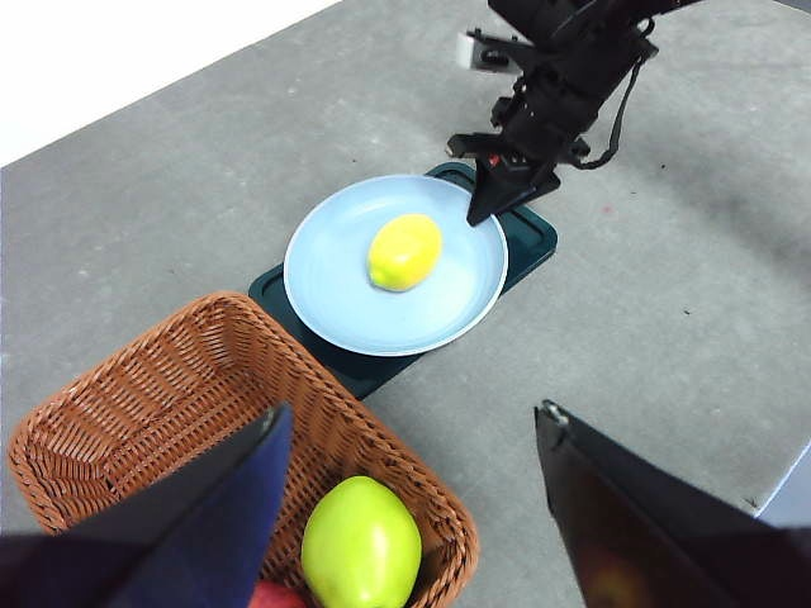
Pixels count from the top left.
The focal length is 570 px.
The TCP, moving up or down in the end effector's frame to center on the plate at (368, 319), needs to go 120 mm down.
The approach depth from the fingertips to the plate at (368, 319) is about 359 mm.
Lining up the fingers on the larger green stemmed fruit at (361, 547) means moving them 30 mm left and 170 mm down.
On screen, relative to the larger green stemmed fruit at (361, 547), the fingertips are higher.
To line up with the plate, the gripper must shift left.
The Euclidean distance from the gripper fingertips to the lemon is 366 mm.
